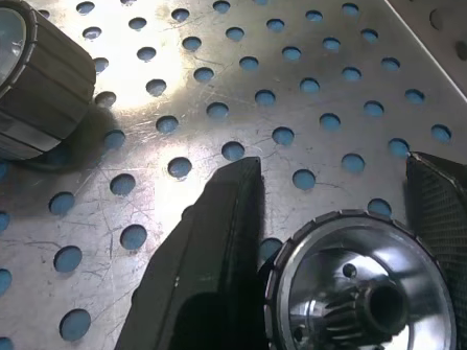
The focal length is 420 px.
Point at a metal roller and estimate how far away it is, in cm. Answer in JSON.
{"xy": [24, 77], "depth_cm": 10.0}
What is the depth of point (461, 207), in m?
0.080
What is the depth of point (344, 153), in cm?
12.5
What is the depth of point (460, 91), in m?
0.142
